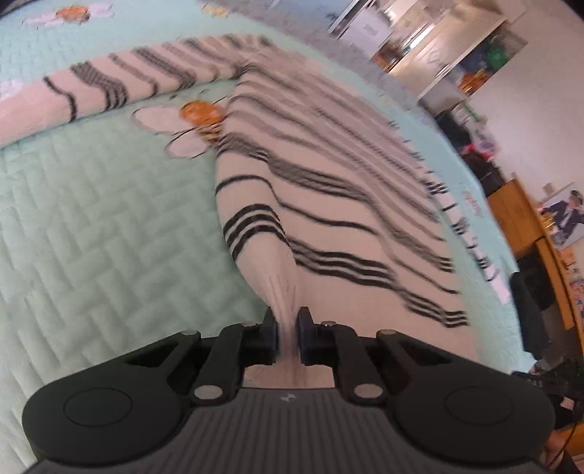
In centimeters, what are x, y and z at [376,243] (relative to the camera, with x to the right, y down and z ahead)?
(8.7, -0.5, 25.4)

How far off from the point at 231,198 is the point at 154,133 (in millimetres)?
102

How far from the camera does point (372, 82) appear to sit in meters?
0.848

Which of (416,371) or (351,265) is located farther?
(351,265)

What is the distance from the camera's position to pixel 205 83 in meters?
0.278

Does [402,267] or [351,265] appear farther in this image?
[402,267]

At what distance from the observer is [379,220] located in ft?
0.922

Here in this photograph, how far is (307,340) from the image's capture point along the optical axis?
102 mm

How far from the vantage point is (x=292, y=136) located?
0.274m

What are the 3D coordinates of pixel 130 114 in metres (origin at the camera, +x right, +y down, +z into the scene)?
(-0.143, -0.122, 0.196)

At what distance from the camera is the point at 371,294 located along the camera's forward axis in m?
0.212

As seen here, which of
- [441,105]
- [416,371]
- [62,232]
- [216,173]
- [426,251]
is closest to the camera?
[416,371]

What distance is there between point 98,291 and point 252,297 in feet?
0.320

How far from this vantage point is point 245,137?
0.231 m

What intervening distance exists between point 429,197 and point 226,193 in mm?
381

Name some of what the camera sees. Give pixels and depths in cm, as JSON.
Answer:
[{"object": "mint-green quilted bedspread", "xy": [91, 237], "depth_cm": 13.5}]

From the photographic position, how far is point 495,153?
5.649 ft

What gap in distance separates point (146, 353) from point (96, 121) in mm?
209
